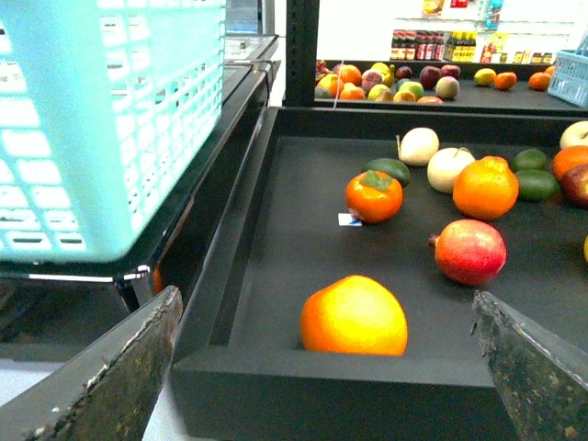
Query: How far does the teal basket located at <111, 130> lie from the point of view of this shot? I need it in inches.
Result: 7.3 in
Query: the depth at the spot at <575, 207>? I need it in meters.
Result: 0.642 m
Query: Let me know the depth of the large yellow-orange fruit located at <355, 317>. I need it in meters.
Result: 0.311 m
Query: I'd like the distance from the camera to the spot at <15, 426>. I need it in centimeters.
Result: 5.6 cm
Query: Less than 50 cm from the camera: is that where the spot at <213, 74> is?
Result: yes
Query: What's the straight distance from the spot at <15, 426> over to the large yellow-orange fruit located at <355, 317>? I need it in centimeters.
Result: 27.6 cm
